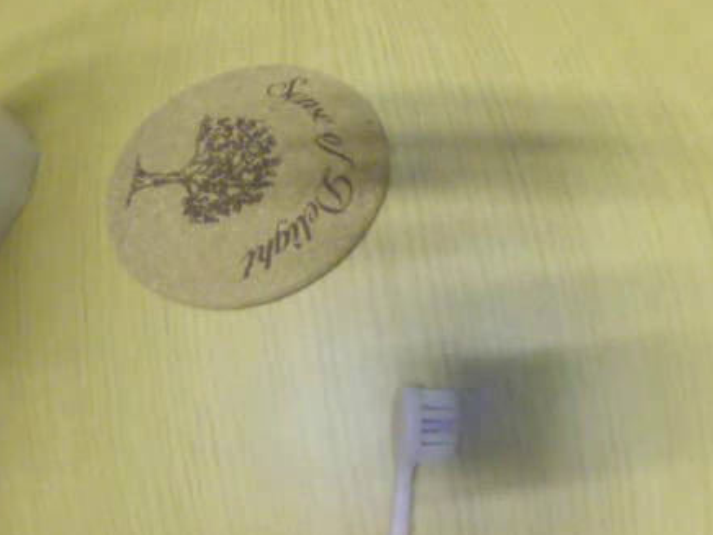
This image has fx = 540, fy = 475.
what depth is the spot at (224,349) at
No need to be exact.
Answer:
Roughly 0.13 m.
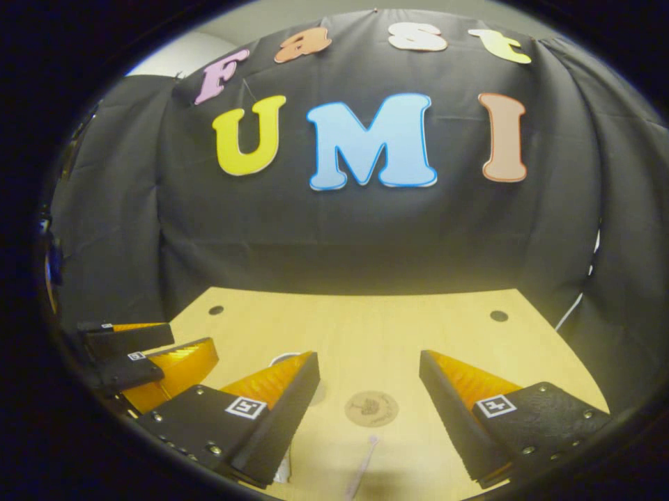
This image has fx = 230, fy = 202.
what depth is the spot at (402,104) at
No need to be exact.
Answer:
Roughly 0.42 m.
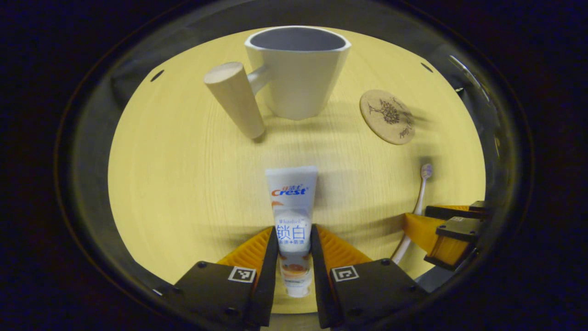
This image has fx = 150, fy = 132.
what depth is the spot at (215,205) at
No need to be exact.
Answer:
Roughly 0.14 m.
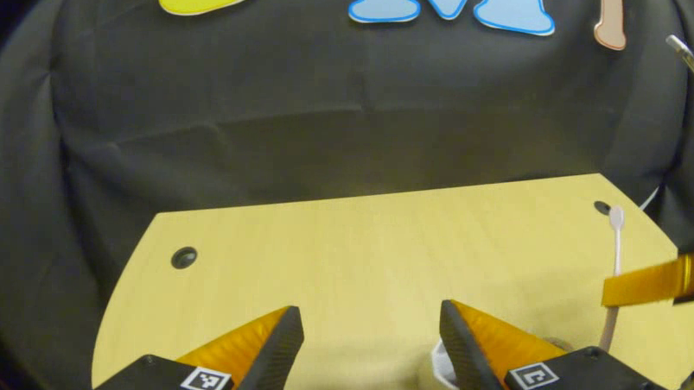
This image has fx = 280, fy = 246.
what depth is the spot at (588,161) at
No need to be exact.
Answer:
Roughly 0.45 m.
